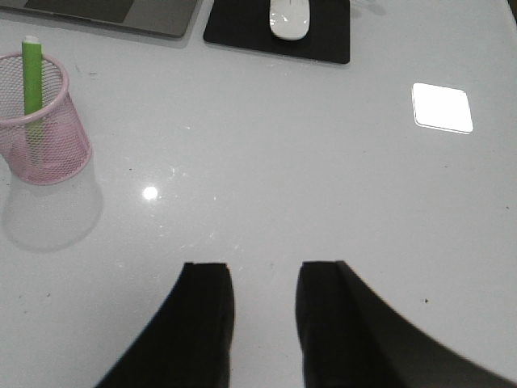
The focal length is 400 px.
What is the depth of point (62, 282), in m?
0.359
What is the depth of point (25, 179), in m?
0.404
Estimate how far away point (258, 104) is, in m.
0.502
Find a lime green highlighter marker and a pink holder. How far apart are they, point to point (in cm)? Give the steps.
Lime green highlighter marker: at (31, 46), depth ~ 34.9 cm
Pink holder: at (45, 147), depth ~ 37.1 cm
Difference across the image ~ 8.6 cm
Depth difference = 37.1 - 34.9 = 2.2 cm
Straight-line distance = sqrt(difference across the image**2 + depth difference**2) = sqrt(8.6**2 + 2.2**2) = 8.9 cm
